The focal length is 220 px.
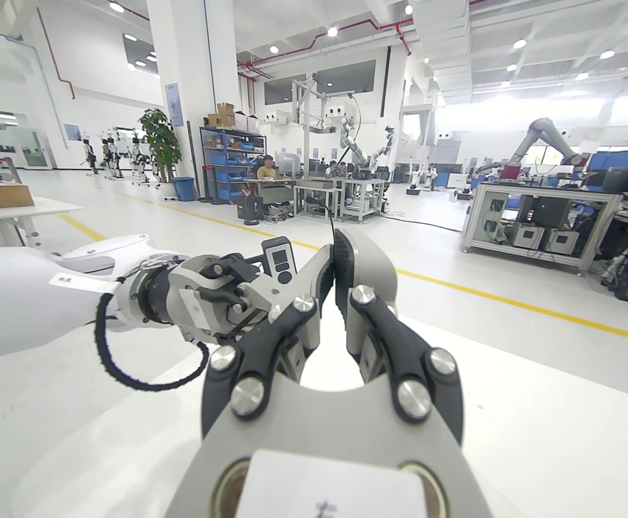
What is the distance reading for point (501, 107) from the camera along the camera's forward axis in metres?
5.974

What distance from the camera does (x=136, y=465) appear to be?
28.4cm

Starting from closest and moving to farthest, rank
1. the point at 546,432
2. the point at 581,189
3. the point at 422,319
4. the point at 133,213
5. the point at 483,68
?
the point at 546,432, the point at 422,319, the point at 581,189, the point at 133,213, the point at 483,68

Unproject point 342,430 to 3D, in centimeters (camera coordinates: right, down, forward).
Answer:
(0.2, 4.7, 5.4)

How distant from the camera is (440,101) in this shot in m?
6.650

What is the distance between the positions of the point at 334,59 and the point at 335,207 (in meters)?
4.879

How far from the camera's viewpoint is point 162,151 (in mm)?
4461

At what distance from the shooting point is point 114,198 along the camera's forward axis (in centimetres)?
453.6

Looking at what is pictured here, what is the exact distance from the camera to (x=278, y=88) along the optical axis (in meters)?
6.721

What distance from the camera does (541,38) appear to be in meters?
4.494

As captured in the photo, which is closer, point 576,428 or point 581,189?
point 576,428

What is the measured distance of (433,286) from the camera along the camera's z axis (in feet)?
6.921

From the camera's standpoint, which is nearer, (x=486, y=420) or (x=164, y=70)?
(x=486, y=420)

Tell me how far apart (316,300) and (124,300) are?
0.213 meters

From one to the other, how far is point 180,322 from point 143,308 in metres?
0.041

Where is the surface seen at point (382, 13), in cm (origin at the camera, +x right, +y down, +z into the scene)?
(100.0, -459.1, 439.0)

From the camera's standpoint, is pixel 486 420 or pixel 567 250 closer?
pixel 486 420

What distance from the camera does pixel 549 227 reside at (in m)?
2.600

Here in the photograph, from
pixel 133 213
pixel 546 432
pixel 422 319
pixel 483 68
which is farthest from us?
pixel 483 68

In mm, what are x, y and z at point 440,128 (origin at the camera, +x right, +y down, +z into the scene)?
(3311, -3523, 6730)

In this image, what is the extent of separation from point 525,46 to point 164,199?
8.730 m

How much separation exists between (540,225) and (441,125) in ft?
17.714

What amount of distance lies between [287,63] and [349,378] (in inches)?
329.32
